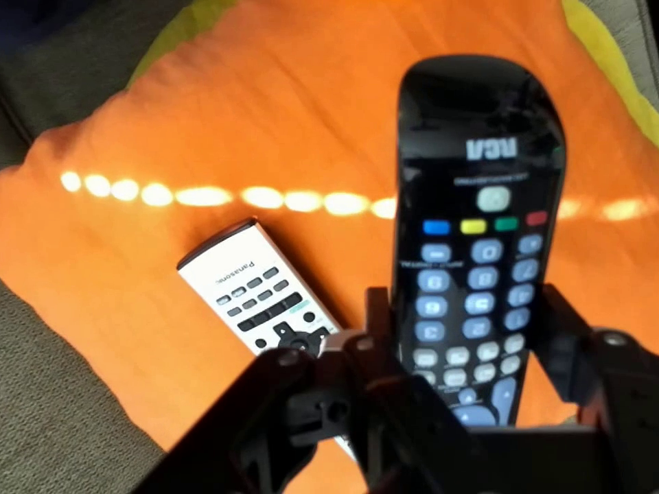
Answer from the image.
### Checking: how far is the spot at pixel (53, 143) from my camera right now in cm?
I'd estimate 30.6 cm.

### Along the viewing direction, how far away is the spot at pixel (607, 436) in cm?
The depth is 8.5 cm.

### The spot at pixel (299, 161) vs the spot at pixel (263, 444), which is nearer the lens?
The spot at pixel (263, 444), by the look of it.

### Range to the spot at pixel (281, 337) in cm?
It's 27.9 cm away.

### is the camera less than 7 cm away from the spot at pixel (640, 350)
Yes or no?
No.

